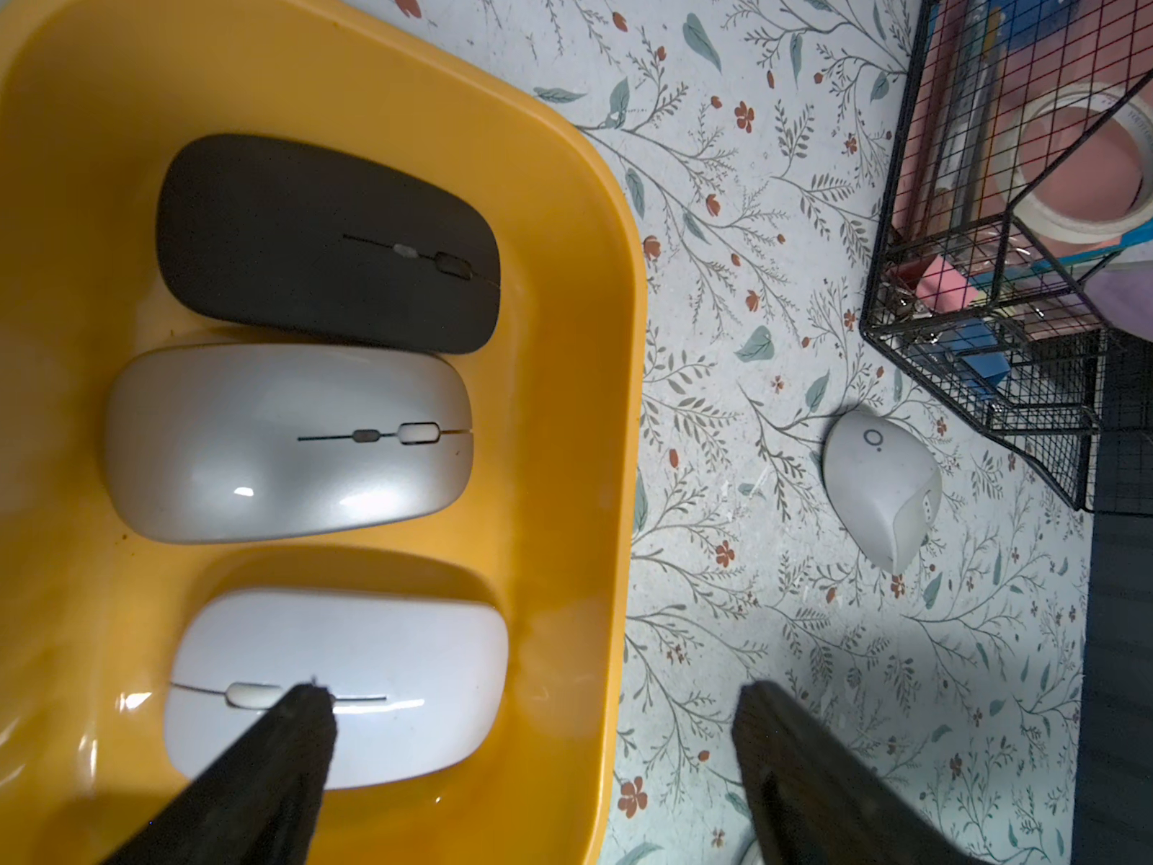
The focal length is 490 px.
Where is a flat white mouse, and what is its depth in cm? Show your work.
Location: (361, 659)
Edges: (171, 677), (499, 703)
Span in the image = sqrt((499 - 171)**2 + (703 - 677)**2) = 329 px
True span ~ 10.5 cm
Depth = focal length * true span / span in the image = 490 * 10.5 / 329 = 15.6 cm
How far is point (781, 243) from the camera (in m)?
0.295
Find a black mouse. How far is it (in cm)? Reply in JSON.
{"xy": [322, 239], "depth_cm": 15.3}
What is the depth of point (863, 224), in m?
0.336
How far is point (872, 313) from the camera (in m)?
0.329
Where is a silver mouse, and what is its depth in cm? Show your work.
Location: (285, 441)
Edges: (283, 344), (293, 537)
Span in the image = sqrt((293 - 283)**2 + (537 - 344)**2) = 193 px
True span ~ 5.5 cm
Depth = focal length * true span / span in the image = 490 * 5.5 / 193 = 14.0 cm
